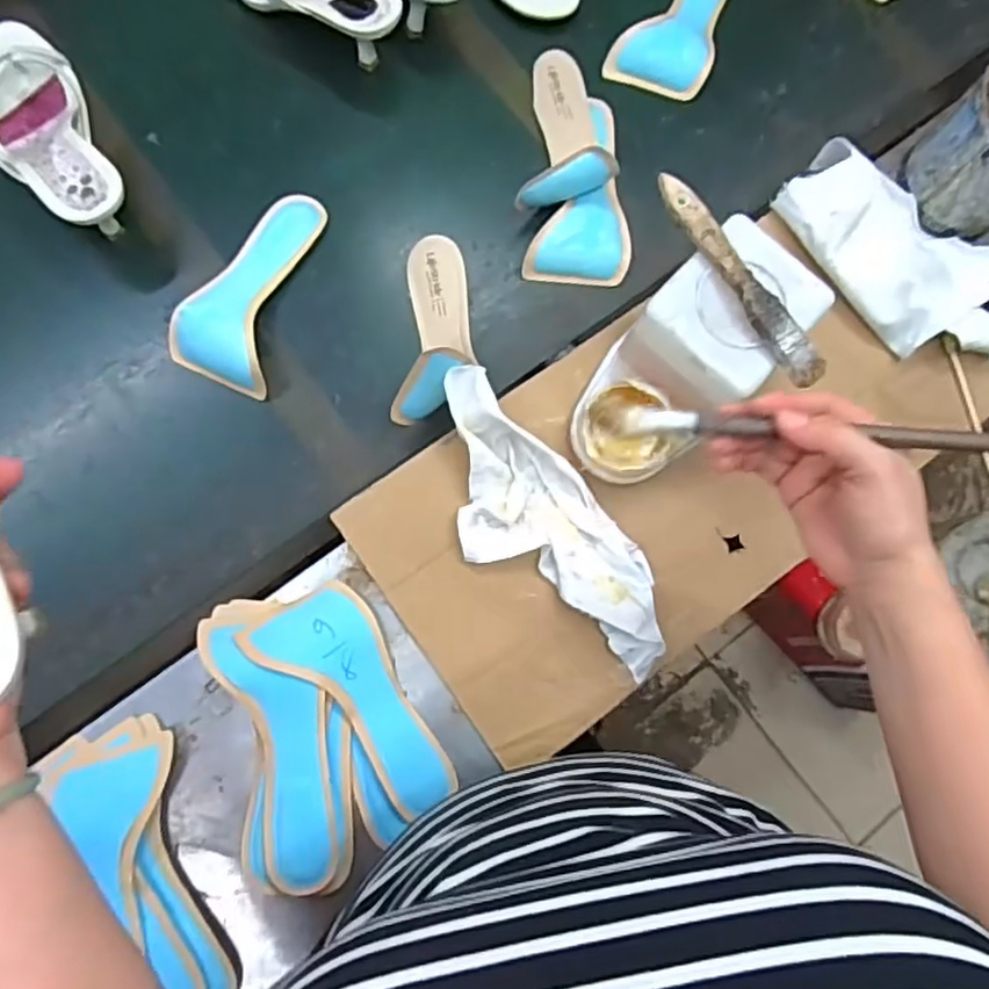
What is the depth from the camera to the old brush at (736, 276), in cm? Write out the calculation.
Edge pixels: (667, 173), (815, 383)
True size across the view ≈ 17.7 cm
Size in the image = sqrt((815 - 667)^2 + (383 - 173)^2) = 257 px
Focal length ≈ 740 px
Distance from the camera = focal length * true size / size in the image = 740 * 17.7 / 257 = 51.0 cm
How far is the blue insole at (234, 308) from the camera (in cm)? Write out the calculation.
Edge pixels: (296, 195), (228, 388)
True size across the view ≈ 17.5 cm
Size in the image = sqrt((296 - 228)^2 + (388 - 195)^2) = 205 px
Distance from the camera = focal length * true size / size in the image = 740 * 17.5 / 205 = 63.2 cm
